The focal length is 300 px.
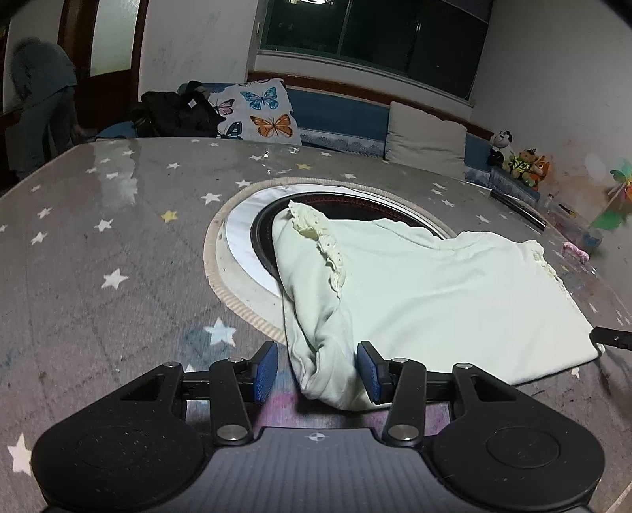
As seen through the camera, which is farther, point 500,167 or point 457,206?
point 500,167

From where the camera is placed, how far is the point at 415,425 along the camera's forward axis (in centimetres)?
6.2

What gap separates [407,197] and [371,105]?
159.1cm

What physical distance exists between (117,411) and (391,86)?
2824mm

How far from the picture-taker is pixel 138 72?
1.382m

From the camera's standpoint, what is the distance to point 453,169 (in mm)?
1743

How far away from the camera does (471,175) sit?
189.4 cm

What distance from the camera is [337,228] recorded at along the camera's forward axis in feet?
0.958

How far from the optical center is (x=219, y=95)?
137.4cm

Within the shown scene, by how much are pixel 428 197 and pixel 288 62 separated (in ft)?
7.549

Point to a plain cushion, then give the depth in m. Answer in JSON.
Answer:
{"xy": [427, 140], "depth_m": 1.684}

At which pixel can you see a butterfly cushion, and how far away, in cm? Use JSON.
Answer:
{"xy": [260, 115], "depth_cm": 141.3}

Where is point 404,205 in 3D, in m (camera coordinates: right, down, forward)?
(0.131, -0.107, 0.415)

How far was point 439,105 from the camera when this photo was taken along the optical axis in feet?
7.450

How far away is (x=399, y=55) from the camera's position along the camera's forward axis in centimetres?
206.5

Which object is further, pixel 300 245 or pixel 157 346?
pixel 300 245

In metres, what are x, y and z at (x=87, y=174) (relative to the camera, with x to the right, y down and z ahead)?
(-0.362, -0.162, 0.333)

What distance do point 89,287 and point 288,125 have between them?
1.571 m

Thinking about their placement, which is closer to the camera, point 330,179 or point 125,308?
point 125,308
